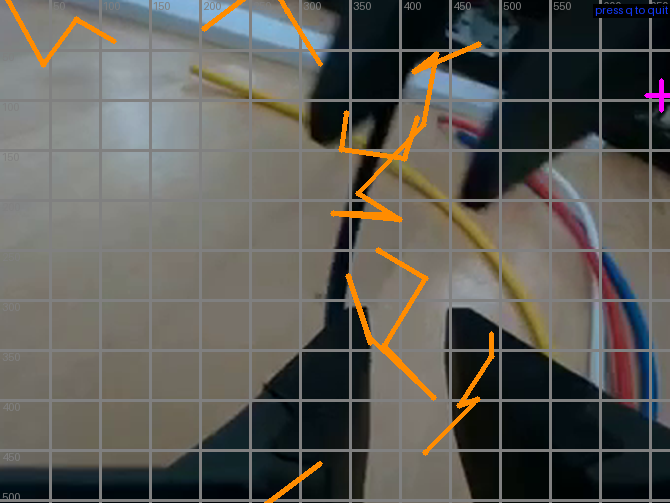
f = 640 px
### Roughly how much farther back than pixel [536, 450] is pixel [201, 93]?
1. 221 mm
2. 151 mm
1

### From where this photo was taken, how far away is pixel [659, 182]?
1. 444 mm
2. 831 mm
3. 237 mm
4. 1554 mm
1

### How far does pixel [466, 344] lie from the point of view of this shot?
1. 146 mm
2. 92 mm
2

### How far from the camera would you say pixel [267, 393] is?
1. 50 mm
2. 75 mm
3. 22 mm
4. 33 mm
2

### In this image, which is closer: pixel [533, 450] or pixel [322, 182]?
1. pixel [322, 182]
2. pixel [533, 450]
2

